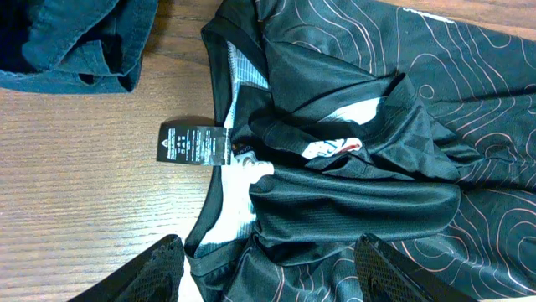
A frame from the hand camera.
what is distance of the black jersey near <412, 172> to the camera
About 9.7 in

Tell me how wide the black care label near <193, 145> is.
About 1.1 in

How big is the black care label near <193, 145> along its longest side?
About 2.2 in

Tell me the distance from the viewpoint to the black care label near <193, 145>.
About 8.1 in

